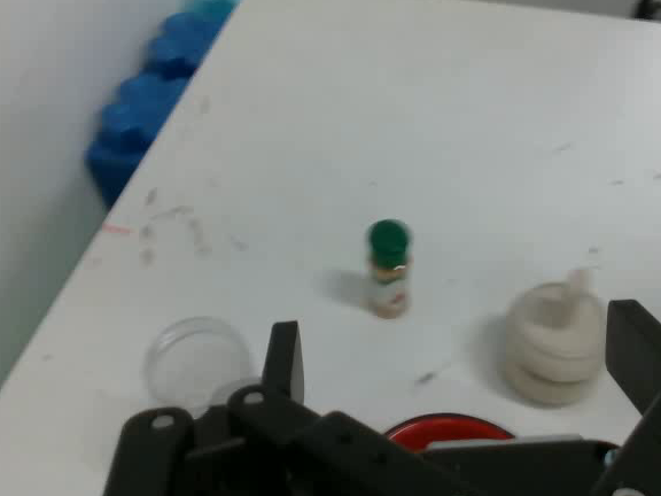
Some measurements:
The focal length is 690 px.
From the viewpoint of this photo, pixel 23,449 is 0.563 meters away.
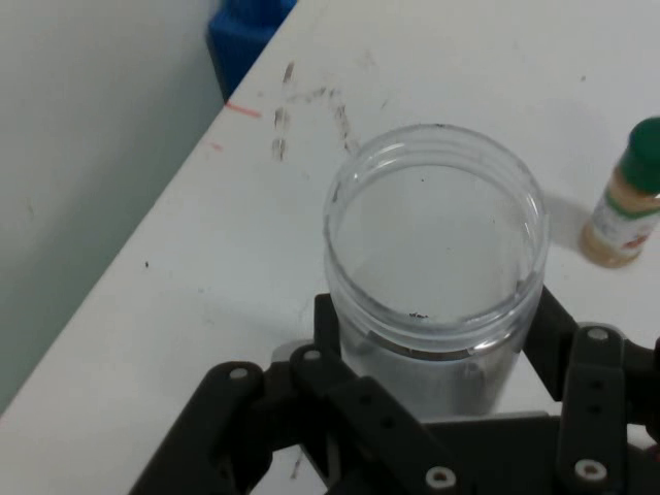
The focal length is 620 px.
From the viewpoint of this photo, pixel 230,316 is 0.396 meters away.
